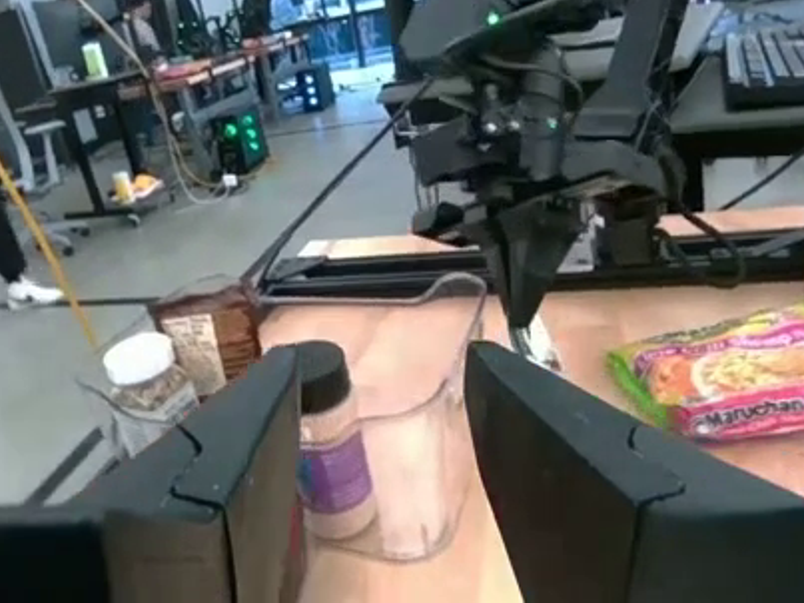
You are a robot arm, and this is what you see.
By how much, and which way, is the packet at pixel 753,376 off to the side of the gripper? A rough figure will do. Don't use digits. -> Two hundred fifty-two millimetres to the right.
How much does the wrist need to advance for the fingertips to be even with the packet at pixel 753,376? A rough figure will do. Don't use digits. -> Two hundred forty-one millimetres.
